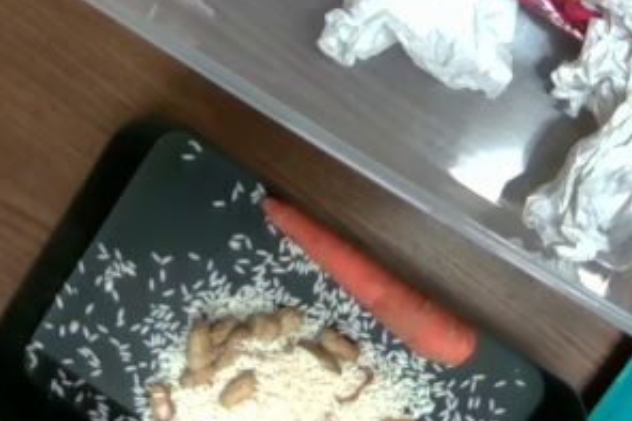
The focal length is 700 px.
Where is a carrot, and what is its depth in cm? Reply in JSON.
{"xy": [436, 334], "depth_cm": 34.4}
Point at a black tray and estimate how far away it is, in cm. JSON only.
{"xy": [184, 178], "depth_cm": 37.2}
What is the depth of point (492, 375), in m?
0.368
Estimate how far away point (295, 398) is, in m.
0.373
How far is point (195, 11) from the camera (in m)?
0.362
